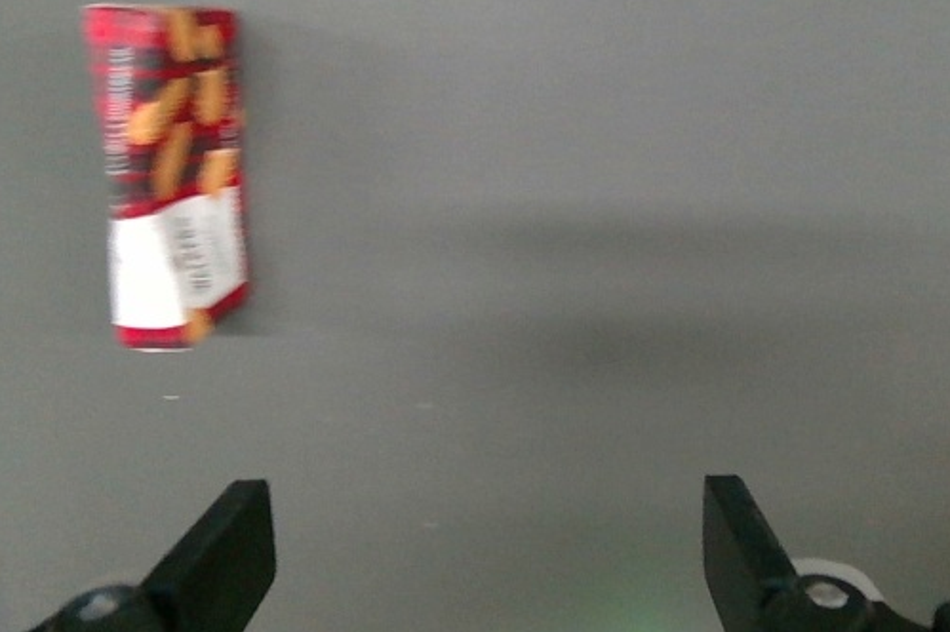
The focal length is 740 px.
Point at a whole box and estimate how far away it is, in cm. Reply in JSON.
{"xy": [172, 177], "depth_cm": 46.5}
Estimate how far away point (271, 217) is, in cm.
54.7
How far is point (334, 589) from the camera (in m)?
0.645
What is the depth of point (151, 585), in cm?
11.4
